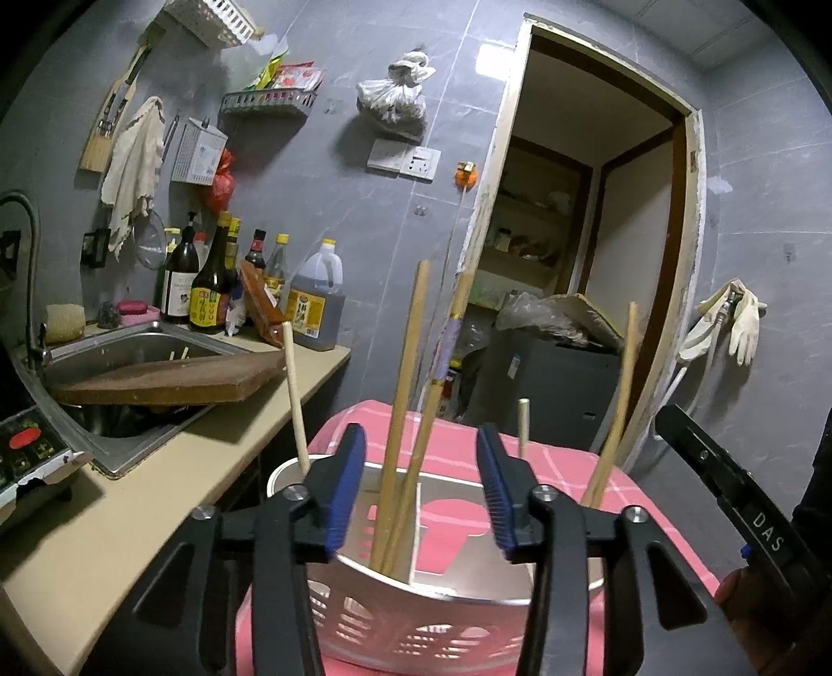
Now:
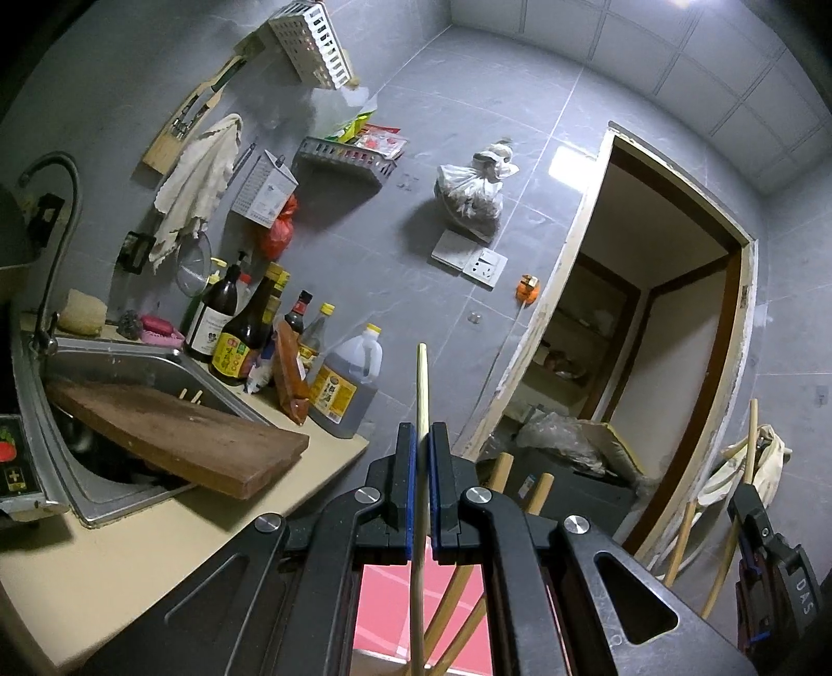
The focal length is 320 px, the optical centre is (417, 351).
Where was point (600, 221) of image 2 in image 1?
[538, 107]
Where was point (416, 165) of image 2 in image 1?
[337, 88]
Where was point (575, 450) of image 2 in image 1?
[553, 324]
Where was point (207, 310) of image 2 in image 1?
[173, 275]
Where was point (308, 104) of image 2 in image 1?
[220, 65]
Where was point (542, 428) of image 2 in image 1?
[516, 308]
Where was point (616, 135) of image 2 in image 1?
[534, 25]
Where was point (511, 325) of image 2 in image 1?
[457, 210]
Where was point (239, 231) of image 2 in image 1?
[184, 196]
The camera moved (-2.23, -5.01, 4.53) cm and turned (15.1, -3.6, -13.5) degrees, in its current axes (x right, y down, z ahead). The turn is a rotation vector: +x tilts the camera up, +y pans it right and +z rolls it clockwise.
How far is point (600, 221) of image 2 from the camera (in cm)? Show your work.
Match in image 1: (538, 107)
Lens distortion: too large to triangulate
Depth ~ 167.7 cm
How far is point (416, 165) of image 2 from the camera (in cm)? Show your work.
Match in image 1: (337, 88)
Lens distortion: too large to triangulate
Depth ~ 78.5 cm
